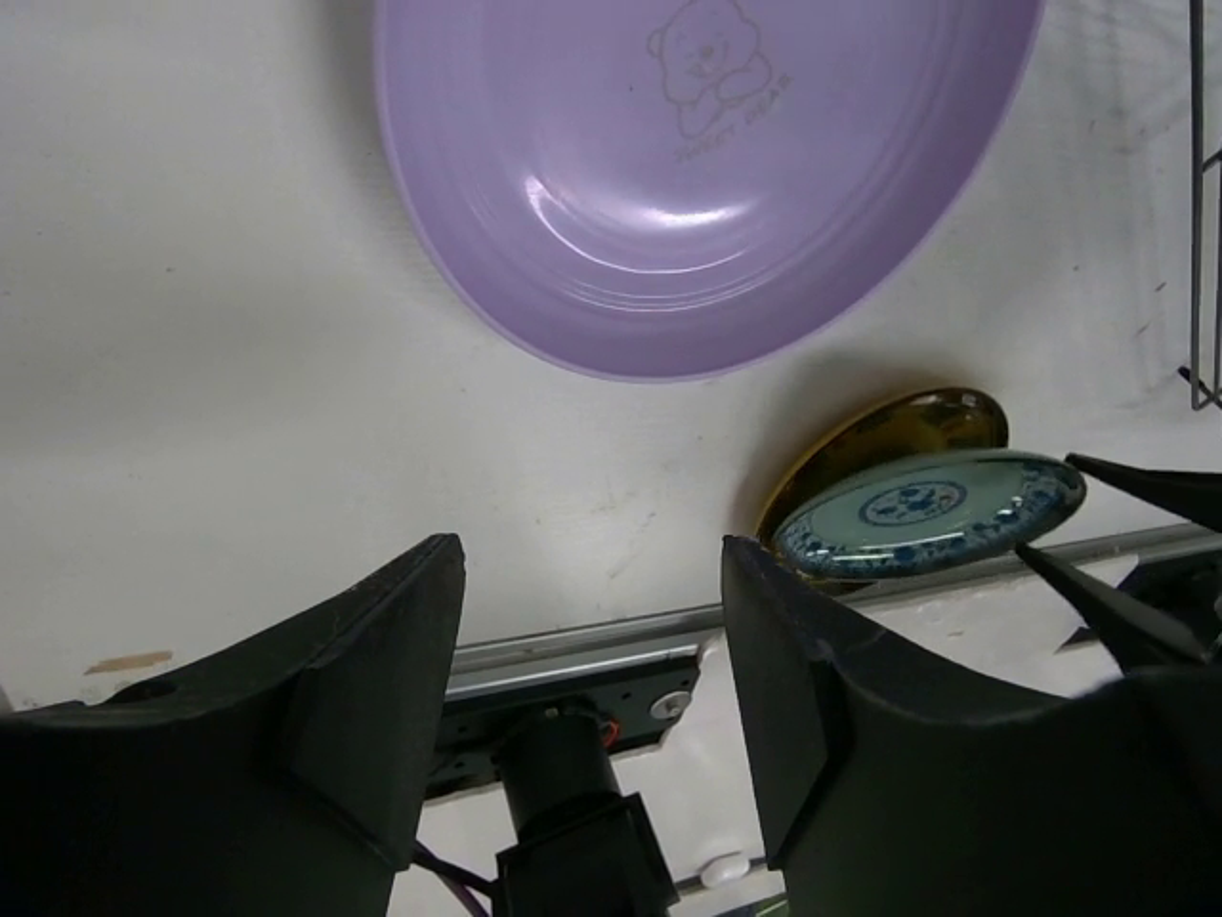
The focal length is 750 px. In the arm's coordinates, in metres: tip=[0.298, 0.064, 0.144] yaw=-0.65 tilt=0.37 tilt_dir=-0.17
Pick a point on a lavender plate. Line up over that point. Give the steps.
Lavender plate: pixel (659, 186)
Spot straight below the gripper: (483, 311)
Gap right in the picture ≈ 0.065 m
Gap up in the picture ≈ 0.020 m
Picture right, in the arm's axes = (cos(yaw), sin(yaw)) = (cos(-0.65), sin(-0.65)) = (0.796, -0.605)
Picture up, in the arm's axes = (-sin(yaw), cos(yaw)) = (0.605, 0.796)
Move = gap right · picture right + gap up · picture up = 0.065 · (0.796, -0.605) + 0.020 · (0.605, 0.796) = (0.064, -0.023) m
New position = tip + move = (0.298, 0.064) + (0.064, -0.023) = (0.362, 0.041) m
Distance to move = √(0.064² + (-0.023)²) = 0.068 m
Already lined up (within 0.02 m)? 0.068 ≥ 0.02, so no
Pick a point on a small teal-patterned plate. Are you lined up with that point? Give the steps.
Small teal-patterned plate: pixel (923, 514)
Spot straight below the gripper: (483, 311)
Gap right in the picture ≈ 0.219 m
Gap up in the picture ≈ -0.173 m
Picture right, in the arm's axes = (cos(yaw), sin(yaw)) = (cos(-0.65), sin(-0.65)) = (0.796, -0.605)
Picture up, in the arm's axes = (-sin(yaw), cos(yaw)) = (0.605, 0.796)
Move = gap right · picture right + gap up · picture up = 0.219 · (0.796, -0.605) + (-0.173) · (0.605, 0.796) = (0.070, -0.270) m
New position = tip + move = (0.298, 0.064) + (0.070, -0.270) = (0.368, -0.206) m
Distance to move = √(0.070² + (-0.270)²) = 0.279 m
Lined up (within 0.02 m)? 0.279 ≥ 0.02, so no
